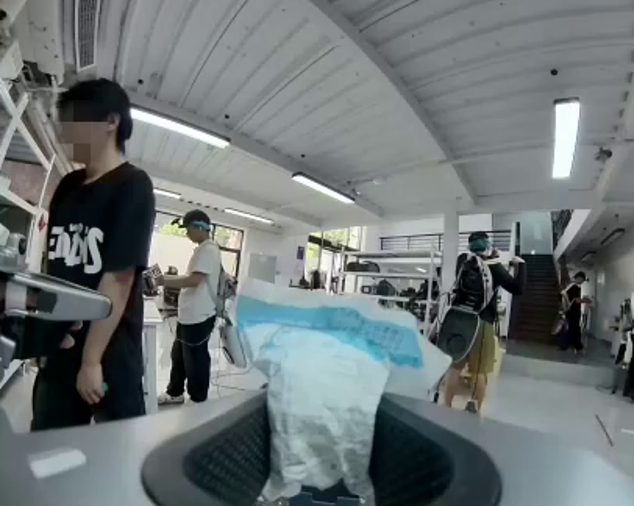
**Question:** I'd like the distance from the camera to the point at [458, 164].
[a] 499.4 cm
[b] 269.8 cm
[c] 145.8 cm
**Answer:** [b]

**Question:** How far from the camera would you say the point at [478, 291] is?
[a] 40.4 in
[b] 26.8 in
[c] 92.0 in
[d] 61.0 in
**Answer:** [d]

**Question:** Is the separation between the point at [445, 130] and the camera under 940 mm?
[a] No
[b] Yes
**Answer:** [a]

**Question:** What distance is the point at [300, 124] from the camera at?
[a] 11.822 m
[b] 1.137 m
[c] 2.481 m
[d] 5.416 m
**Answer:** [c]

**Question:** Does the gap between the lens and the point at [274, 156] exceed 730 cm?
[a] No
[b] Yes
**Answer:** [a]

